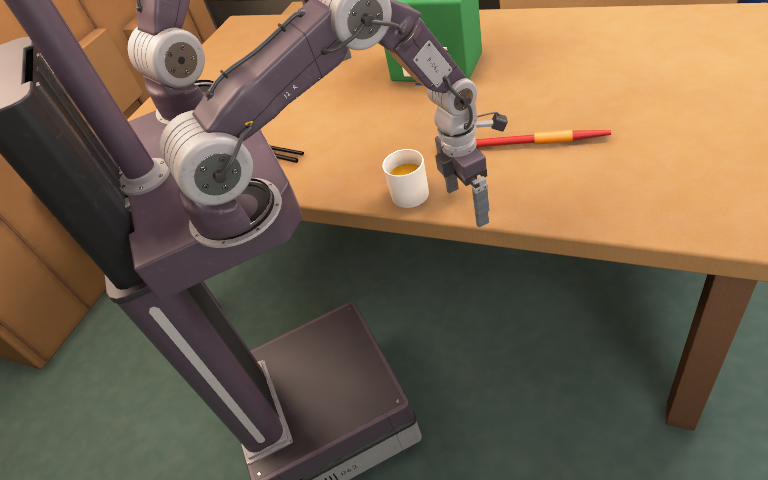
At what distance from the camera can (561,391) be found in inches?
65.05

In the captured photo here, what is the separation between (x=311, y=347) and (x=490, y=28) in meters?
1.055

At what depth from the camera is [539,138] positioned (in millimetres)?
1273

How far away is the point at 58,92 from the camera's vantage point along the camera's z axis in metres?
0.881

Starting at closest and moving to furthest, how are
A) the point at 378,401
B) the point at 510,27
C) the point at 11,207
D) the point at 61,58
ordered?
the point at 61,58
the point at 378,401
the point at 510,27
the point at 11,207

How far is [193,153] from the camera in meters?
0.742

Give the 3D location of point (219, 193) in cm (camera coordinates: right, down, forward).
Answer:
(-22.6, -6.4, 79.3)

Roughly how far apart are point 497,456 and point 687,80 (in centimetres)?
106.0

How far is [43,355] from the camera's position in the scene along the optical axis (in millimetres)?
2090

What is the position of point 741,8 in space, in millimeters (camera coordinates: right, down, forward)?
(923, -598, 1490)

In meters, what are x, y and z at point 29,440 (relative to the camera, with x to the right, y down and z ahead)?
(-1.173, 0.663, 1.909)

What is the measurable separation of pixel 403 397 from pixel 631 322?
0.773 meters

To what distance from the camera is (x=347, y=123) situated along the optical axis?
1498 mm

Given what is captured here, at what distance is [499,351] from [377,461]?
1.643 feet

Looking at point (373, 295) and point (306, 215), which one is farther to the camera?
point (373, 295)

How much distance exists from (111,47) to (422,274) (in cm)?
142.4

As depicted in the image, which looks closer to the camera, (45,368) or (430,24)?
(430,24)

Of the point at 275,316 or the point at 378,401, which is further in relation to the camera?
the point at 275,316

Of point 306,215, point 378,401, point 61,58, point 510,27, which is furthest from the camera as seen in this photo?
point 510,27

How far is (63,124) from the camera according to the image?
0.827 meters

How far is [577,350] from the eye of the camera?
1.729 meters

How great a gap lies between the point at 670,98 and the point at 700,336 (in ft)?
1.745

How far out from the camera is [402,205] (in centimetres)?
123.2
